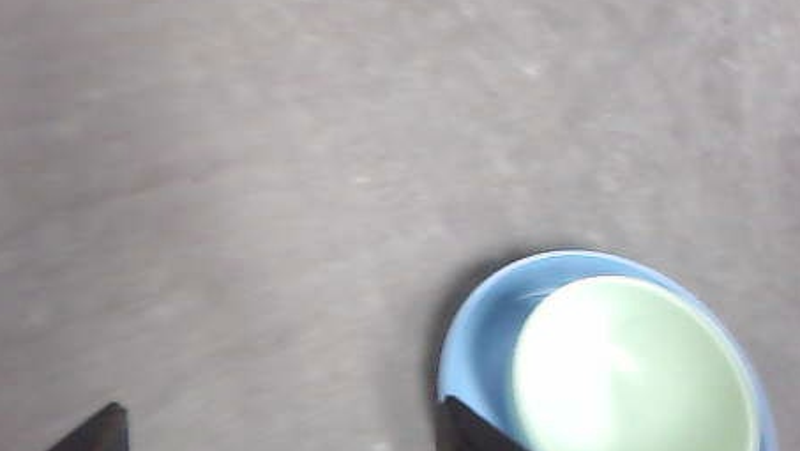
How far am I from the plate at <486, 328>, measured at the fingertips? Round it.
I estimate 38 cm.
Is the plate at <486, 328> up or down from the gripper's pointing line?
To aim directly at the plate at <486, 328>, the end effector must shift, in its own frame, down.
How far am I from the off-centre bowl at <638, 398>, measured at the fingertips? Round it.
I estimate 43 cm.
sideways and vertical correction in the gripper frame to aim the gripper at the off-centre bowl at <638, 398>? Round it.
Move the gripper 21 cm to the right and 20 cm down.
